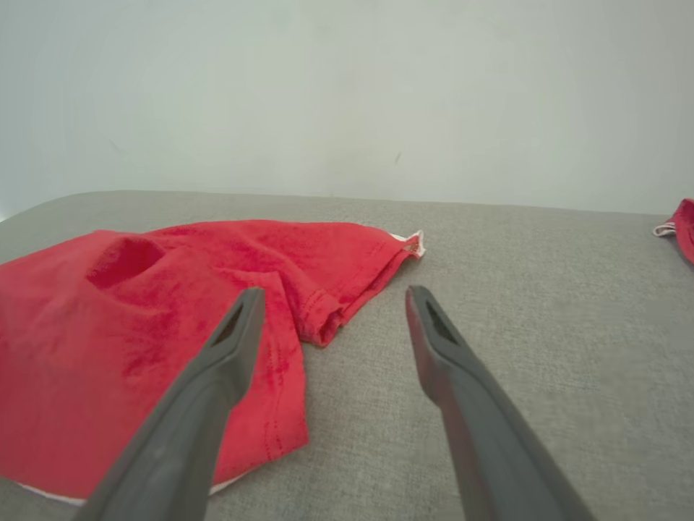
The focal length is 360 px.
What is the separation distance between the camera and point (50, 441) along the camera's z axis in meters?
0.16

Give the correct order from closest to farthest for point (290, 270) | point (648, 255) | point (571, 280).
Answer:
1. point (290, 270)
2. point (571, 280)
3. point (648, 255)

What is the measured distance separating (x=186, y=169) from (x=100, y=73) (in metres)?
0.22

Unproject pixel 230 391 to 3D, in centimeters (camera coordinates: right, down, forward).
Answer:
(-2.8, 3.1, 8.2)

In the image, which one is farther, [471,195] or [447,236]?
[471,195]

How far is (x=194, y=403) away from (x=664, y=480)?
0.638ft

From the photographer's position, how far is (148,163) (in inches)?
28.62

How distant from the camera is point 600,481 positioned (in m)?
0.14

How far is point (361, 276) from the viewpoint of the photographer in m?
0.26

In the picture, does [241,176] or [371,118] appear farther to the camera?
[241,176]

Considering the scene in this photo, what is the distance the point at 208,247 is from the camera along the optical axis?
0.826 ft

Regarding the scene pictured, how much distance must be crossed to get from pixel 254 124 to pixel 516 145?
41.8 centimetres

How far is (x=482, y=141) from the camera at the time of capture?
526 mm

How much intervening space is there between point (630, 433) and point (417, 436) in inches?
3.96

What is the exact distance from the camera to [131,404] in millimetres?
163

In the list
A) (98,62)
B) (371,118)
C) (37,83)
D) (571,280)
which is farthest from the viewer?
(37,83)

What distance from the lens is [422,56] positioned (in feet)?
1.63

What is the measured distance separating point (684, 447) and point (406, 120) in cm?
49.7

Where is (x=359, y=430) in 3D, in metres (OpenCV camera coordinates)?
(0.006, 0.086, 0.172)

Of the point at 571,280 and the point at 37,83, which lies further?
the point at 37,83

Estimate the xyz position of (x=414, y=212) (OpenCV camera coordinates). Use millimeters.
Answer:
(73, -52, 387)

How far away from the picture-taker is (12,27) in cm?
67.0

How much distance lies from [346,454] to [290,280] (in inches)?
4.34
